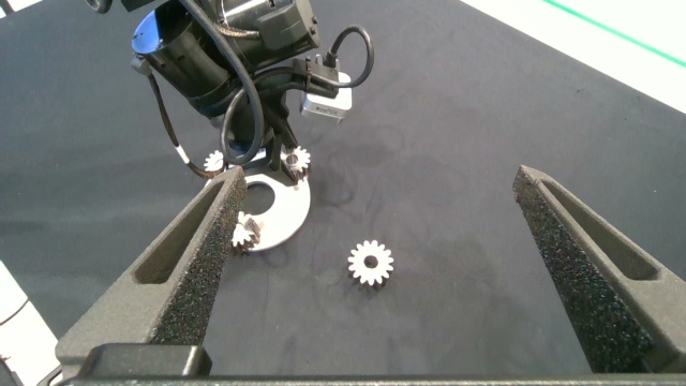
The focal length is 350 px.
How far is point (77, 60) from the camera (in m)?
0.57
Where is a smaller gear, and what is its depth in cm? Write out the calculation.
Position in the image: (370, 268)
Edges: (360, 282), (381, 244)
Size in pixels = sqrt((381 - 360)**2 + (282 - 244)**2) = 43 px
Real size ~ 5.0 cm
Depth = focal length * real size / size in pixels = 350 * 5.0 / 43 = 40.7 cm
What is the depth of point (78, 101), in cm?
52.5
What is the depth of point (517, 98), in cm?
53.9
